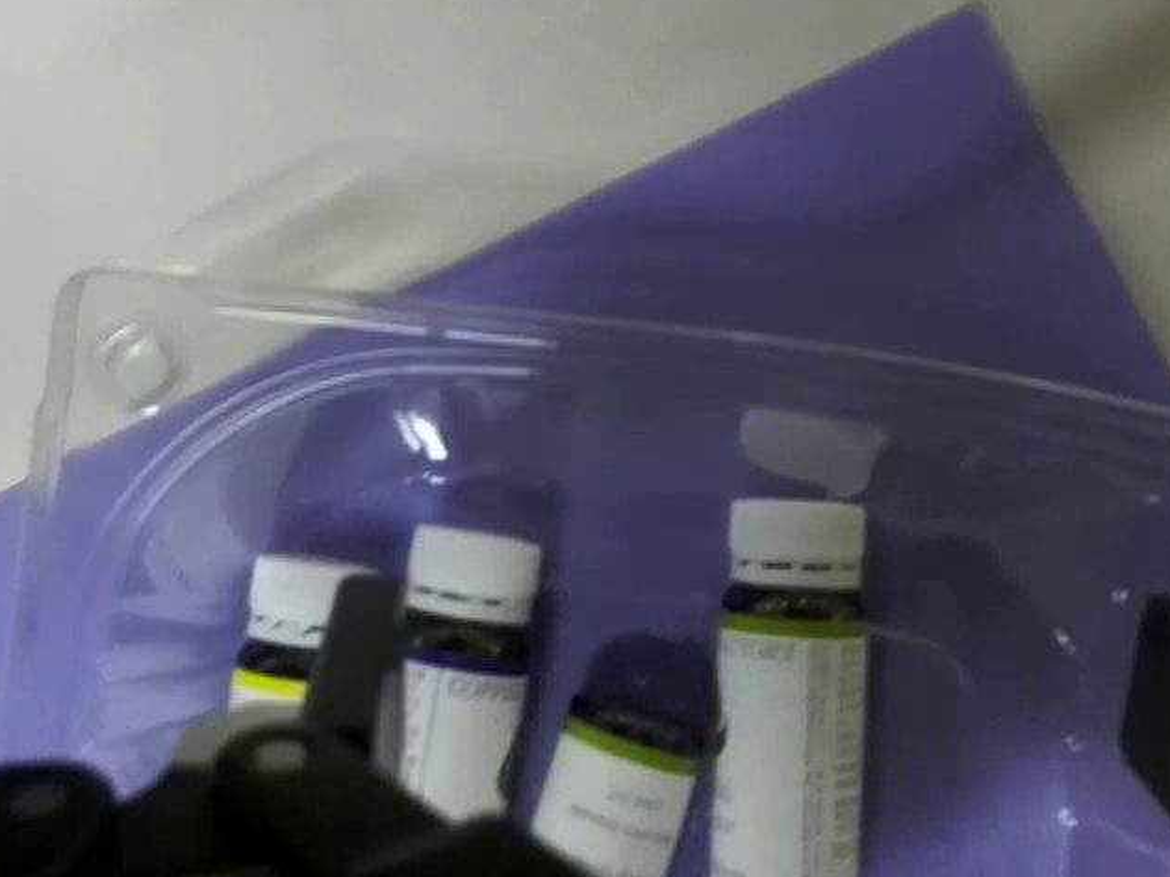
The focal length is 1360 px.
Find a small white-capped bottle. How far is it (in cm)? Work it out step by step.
Position in the image: (790, 764)
Edge pixels: (719, 712), (866, 717)
Apparent size = √((866 - 719)² + (717 - 712)²) = 147 px
Real size ≈ 2.4 cm
Depth = focal length · real size / apparent size = 1360 · 2.4 / 147 = 22.2 cm
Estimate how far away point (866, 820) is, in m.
0.236
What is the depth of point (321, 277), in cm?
24.5
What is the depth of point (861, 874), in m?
0.235
